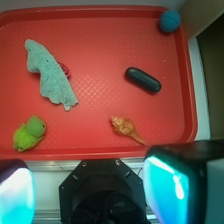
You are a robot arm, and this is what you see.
The capsule seen at <143, 79> is approximately one inch in width.
The object referred to as the capsule seen at <143, 79> is roughly three inches long.
Straight-line distance, the toy seen at <29, 133> to the cloth seen at <47, 79>: four inches.
The range from the camera to the capsule seen at <143, 79> is eleven inches.
